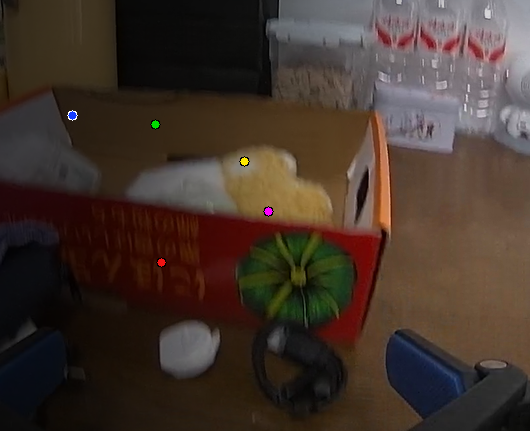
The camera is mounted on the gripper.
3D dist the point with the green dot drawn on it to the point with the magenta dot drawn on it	224 mm
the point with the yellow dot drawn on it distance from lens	324 mm
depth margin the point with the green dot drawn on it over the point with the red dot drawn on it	212 mm
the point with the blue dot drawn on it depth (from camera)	473 mm
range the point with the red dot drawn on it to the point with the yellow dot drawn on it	102 mm
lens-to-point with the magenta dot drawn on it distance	285 mm
